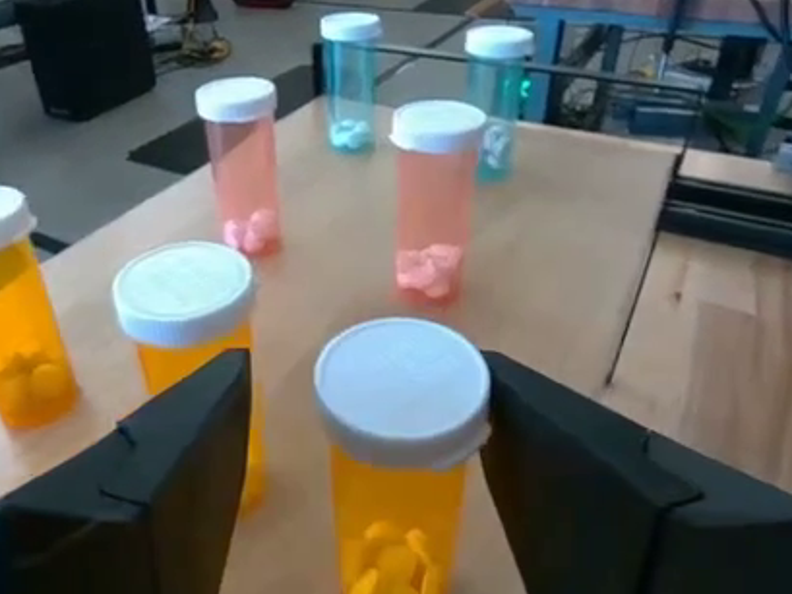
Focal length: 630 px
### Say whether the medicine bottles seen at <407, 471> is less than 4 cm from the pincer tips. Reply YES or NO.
YES.

